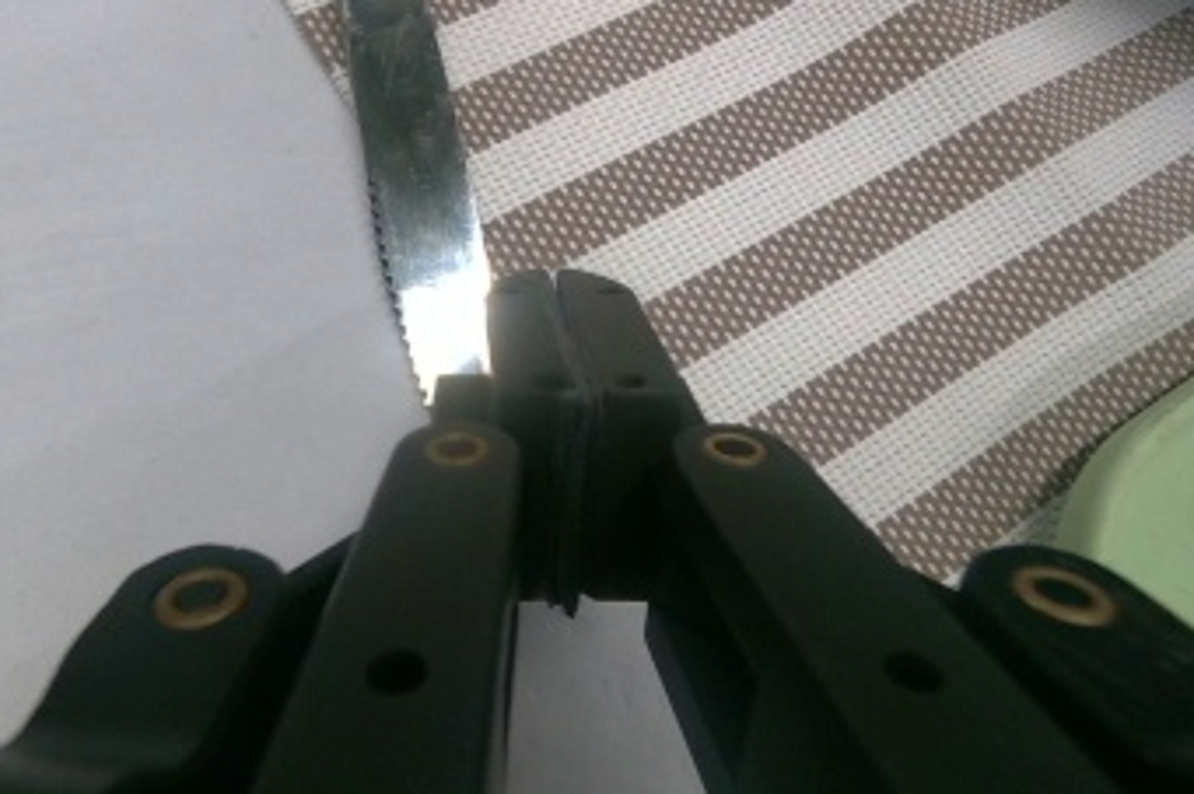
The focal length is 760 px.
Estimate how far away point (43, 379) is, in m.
0.104
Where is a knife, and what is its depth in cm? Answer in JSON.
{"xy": [432, 250], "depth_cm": 11.3}
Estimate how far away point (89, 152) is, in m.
0.113
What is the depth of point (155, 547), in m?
0.101
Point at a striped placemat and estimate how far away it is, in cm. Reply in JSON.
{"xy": [901, 183], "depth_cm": 12.5}
